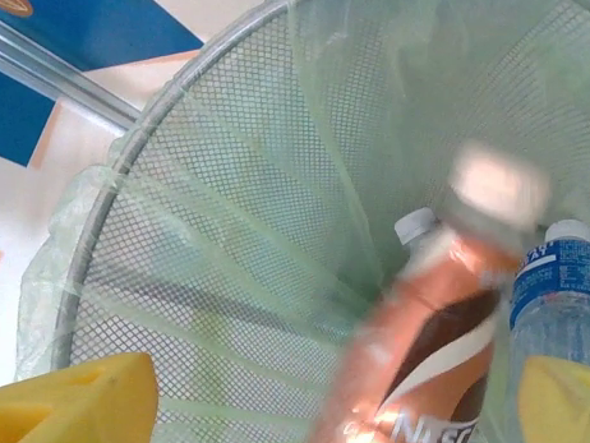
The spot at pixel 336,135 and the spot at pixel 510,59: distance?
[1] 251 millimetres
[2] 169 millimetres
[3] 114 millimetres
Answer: [3] 114 millimetres
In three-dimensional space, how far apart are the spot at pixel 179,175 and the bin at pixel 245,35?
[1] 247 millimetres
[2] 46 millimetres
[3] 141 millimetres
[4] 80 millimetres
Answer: [4] 80 millimetres
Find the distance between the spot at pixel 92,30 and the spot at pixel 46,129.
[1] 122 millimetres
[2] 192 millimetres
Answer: [2] 192 millimetres
